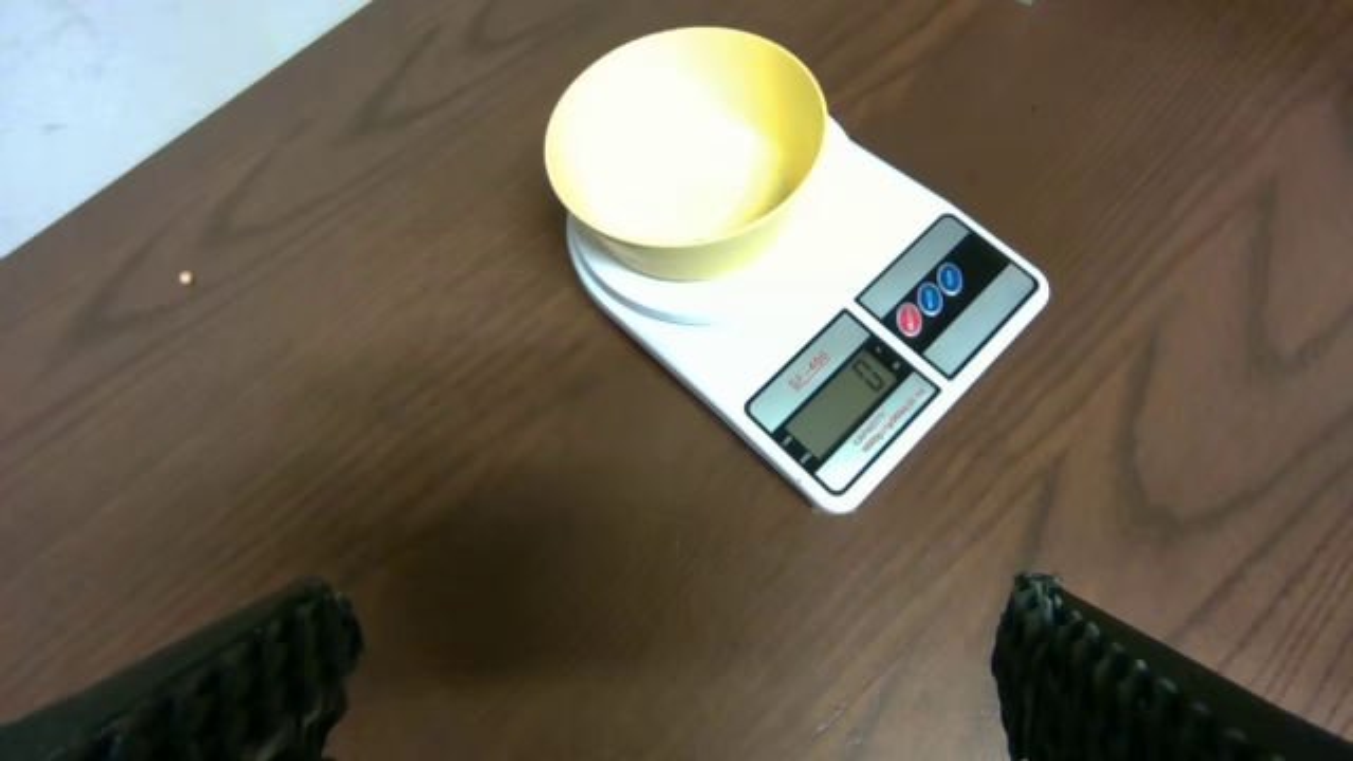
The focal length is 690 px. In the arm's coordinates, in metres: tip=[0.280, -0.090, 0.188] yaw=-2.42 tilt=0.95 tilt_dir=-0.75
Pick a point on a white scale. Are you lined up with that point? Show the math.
White scale: pixel (829, 345)
Going straight down, the gripper lands at: (746, 698)
Offset right in the picture ~ 0.043 m
Offset up in the picture ~ 0.141 m
Picture right, in the arm's axes = (cos(yaw), sin(yaw)) = (cos(-2.42), sin(-2.42)) = (-0.751, -0.661)
Picture up, in the arm's axes = (-sin(yaw), cos(yaw)) = (0.661, -0.751)
Move = offset right * picture right + offset up * picture up = 0.043 * (-0.751, -0.661) + 0.141 * (0.661, -0.751) = (0.061, -0.134) m
New position = tip + move = (0.280, -0.090) + (0.061, -0.134) = (0.341, -0.224) m
Length of the move = sqrt(0.061**2 + (-0.134)**2) = 0.147 m
Lined up (within 0.02 m)? 0.147 >= 0.02, so no
